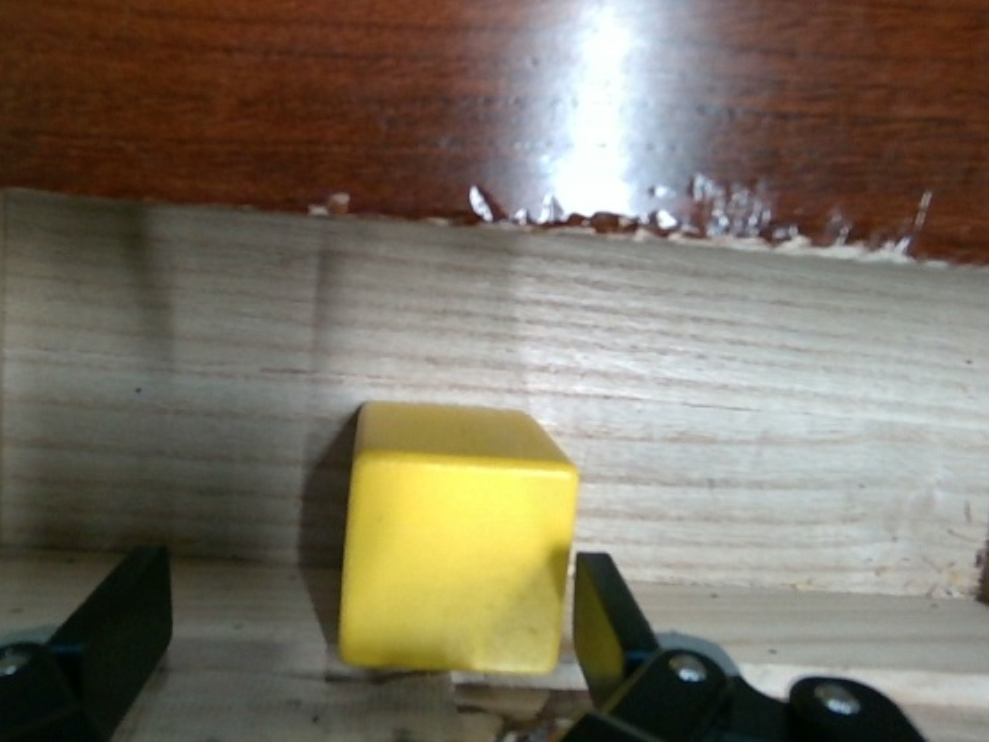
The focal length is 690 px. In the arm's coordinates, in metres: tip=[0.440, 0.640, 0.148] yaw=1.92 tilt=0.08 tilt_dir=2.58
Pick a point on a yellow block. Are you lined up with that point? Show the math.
Yellow block: at (465, 491)
Spot straight below the gripper: (379, 568)
Offset right in the picture ≈ 0.019 m
Offset up in the picture ≈ 0.023 m
Picture right, in the arm's axes = (cos(yaw), sin(yaw)) = (cos(1.92), sin(1.92)) = (-0.342, 0.940)
Picture up, in the arm's axes = (-sin(yaw), cos(yaw)) = (-0.940, -0.342)
Move = offset right × picture right + offset up × picture up = 0.019 × (-0.342, 0.940) + 0.023 × (-0.940, -0.342) = (-0.028, 0.010) m
New position = tip + move = (0.440, 0.640) + (-0.028, 0.010) = (0.412, 0.650) m
Length of the move = √((-0.028)² + 0.010²) = 0.030 m
Lined up (within 0.02 m)? 0.030 ≥ 0.02, so no
